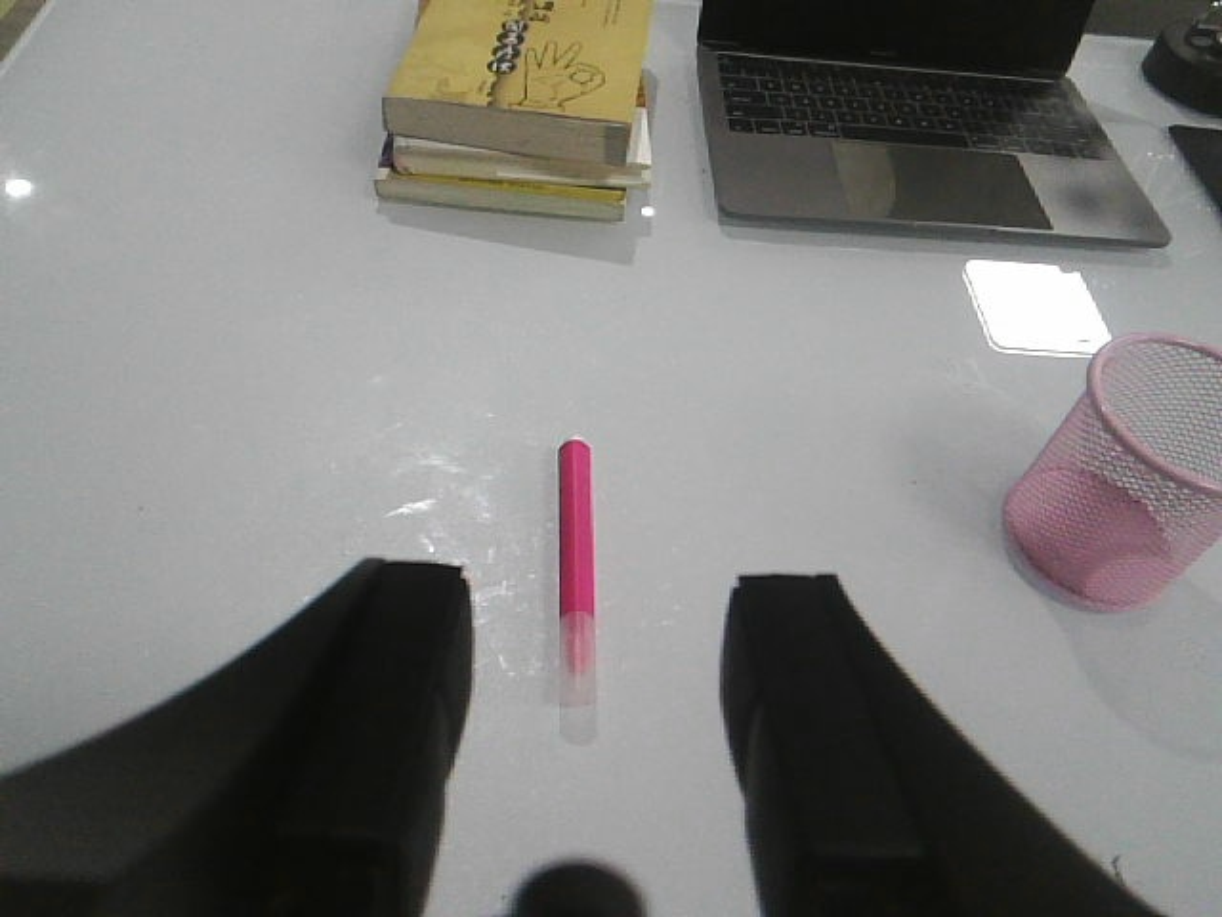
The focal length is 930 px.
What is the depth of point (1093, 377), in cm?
39.8
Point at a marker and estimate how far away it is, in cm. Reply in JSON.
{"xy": [575, 453], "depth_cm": 44.6}
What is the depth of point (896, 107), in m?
0.697
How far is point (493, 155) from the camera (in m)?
0.564
